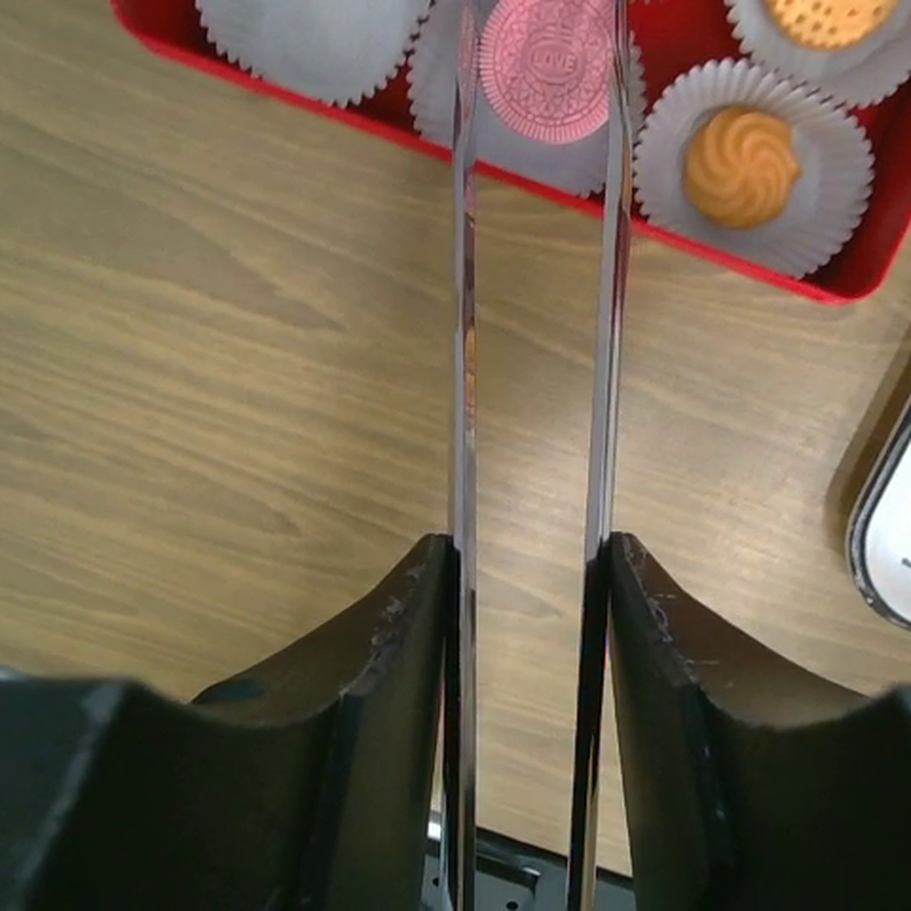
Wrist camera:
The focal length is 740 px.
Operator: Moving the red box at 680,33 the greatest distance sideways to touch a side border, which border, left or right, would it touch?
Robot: left
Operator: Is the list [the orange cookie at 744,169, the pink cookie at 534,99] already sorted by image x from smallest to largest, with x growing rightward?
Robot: no
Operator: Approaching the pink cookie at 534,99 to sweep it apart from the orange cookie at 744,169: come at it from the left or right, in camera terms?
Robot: right
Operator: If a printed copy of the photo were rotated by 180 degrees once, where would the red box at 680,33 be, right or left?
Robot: left
